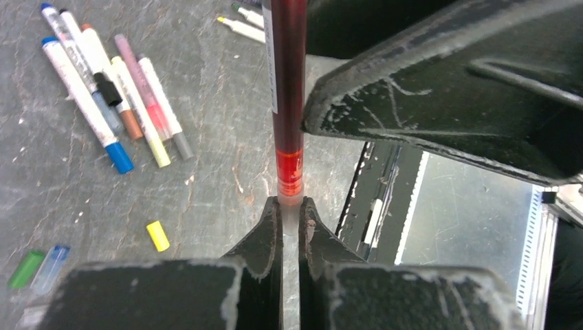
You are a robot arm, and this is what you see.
1. For this image, determine the depth of point <174, 248>. Give it in m.
0.326
2. In this image, which is closer: point <141, 101> or point <502, 89>?
point <502, 89>
3. Give me the range from the camera to point <78, 168>. Give it in m.
0.292
4. Less than 0.1 m from the camera: is that where point <51, 95> is? Return a boolean.
false
